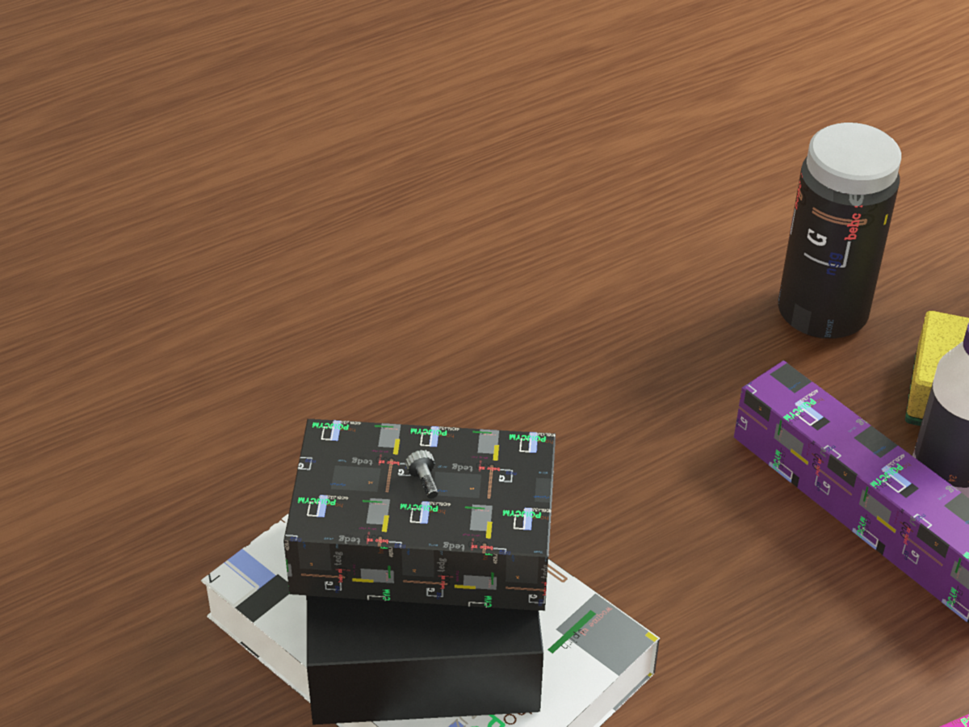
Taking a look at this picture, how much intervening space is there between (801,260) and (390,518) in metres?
0.376

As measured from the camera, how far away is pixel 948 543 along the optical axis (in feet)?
3.204

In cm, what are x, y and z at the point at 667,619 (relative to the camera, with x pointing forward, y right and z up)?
(99.4, 10.4, -14.5)

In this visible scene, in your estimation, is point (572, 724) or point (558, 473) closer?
point (572, 724)

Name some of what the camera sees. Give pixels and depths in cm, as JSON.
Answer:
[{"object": "box", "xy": [413, 535], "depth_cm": 86.7}]

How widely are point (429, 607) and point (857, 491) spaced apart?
11.01 inches

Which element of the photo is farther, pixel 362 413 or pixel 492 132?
pixel 492 132

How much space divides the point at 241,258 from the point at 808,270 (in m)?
0.384

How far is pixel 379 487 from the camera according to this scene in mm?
888

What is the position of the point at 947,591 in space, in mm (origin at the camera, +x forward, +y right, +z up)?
(995, 262, -129)

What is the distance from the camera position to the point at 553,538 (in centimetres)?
103.5

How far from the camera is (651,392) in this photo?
1.120 m

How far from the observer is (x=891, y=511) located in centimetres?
100.2

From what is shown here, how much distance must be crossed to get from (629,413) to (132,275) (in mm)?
353

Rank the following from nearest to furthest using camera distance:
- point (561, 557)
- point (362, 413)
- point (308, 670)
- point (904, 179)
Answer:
point (308, 670), point (561, 557), point (362, 413), point (904, 179)

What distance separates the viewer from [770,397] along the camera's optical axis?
1054 mm

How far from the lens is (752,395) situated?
105.6 cm

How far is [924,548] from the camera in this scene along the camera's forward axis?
99.4cm
